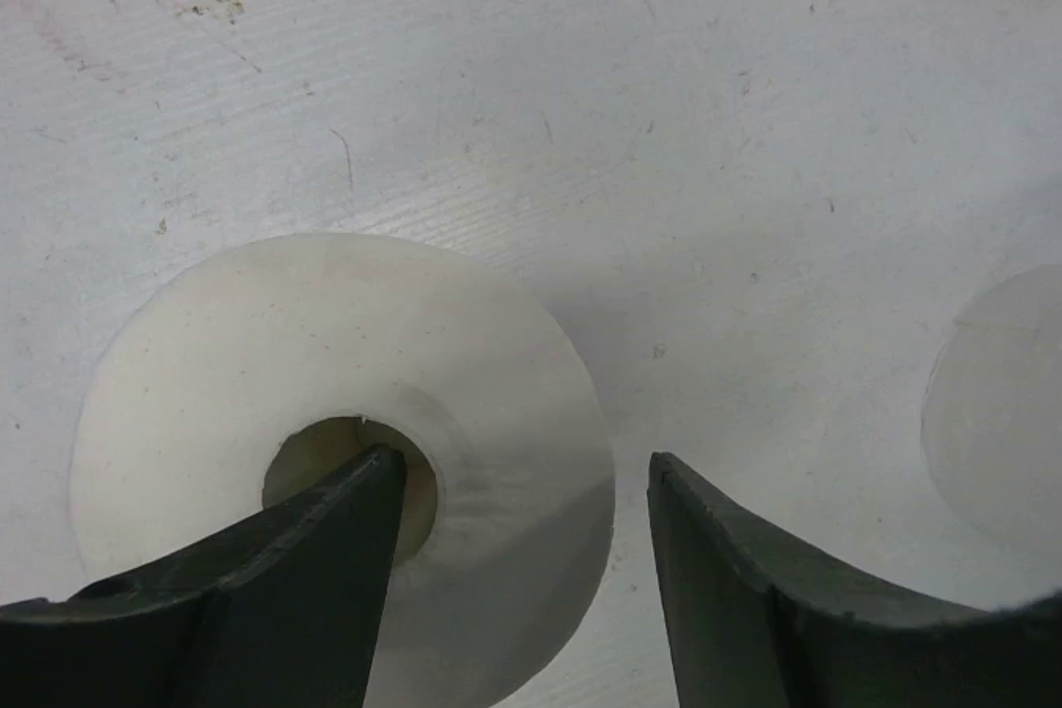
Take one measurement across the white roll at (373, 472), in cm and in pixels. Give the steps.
True size ≈ 10.9 cm
Endpoints: (128, 324), (589, 602)
Size in pixels = √((589 - 128)² + (602 - 324)²) = 538 px
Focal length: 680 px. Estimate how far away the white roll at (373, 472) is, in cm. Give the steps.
Depth = focal length · true size / size in pixels = 680 · 10.9 / 538 = 13.8 cm
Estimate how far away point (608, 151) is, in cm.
23.5
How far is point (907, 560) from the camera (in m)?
0.26
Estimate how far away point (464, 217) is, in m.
0.23
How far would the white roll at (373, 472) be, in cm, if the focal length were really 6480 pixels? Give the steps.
Depth = focal length · true size / size in pixels = 6480 · 10.9 / 538 = 131.3 cm
